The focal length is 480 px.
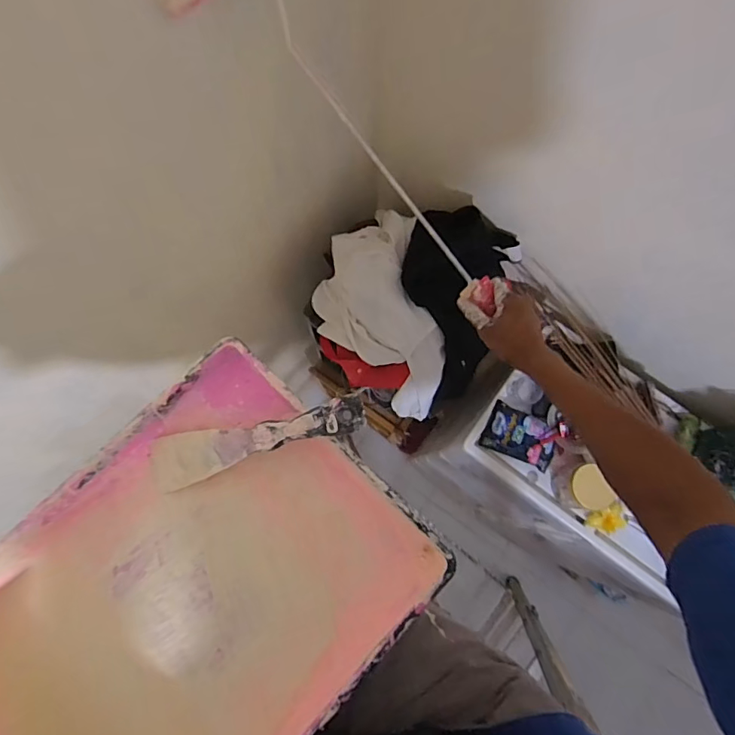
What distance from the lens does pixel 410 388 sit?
3.739 feet

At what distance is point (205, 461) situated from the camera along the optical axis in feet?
1.39

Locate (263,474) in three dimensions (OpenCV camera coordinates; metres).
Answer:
(-0.094, 0.096, 0.430)

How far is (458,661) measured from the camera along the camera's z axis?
0.40 m

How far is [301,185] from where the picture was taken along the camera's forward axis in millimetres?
985

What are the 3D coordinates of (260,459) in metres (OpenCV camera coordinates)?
(-0.097, 0.084, 0.432)

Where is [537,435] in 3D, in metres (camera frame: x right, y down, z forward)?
(0.371, 0.149, 1.038)

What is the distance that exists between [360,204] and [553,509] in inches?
32.76

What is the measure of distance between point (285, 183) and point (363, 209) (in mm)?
268

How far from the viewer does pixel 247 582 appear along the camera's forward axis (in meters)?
0.41

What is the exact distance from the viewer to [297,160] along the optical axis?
2.962 feet

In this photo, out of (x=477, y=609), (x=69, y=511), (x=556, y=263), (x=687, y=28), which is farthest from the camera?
(x=477, y=609)

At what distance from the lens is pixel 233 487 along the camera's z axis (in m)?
0.43

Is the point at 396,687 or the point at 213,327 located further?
the point at 213,327

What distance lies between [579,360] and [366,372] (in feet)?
1.51

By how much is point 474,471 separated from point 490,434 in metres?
0.30

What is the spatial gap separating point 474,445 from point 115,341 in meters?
0.77

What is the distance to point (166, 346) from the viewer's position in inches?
40.12

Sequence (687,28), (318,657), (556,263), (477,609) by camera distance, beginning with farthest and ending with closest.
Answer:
(477,609), (556,263), (687,28), (318,657)

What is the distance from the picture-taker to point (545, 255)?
1.03 metres

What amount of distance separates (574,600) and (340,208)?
73.32 inches

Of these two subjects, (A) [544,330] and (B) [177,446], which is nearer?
(B) [177,446]

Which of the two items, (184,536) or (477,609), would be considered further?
(477,609)
